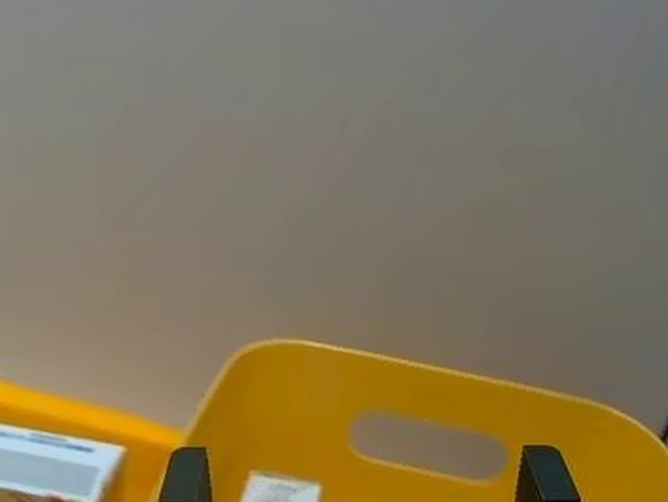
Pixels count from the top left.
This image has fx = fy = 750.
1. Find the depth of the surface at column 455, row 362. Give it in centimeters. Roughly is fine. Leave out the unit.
40
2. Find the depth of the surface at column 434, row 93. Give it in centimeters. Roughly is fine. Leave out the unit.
35
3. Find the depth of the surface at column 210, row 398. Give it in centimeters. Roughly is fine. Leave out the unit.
30
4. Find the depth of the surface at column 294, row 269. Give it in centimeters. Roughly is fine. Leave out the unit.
40
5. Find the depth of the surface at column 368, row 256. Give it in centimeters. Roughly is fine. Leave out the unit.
39
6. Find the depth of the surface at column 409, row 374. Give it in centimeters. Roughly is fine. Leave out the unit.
35
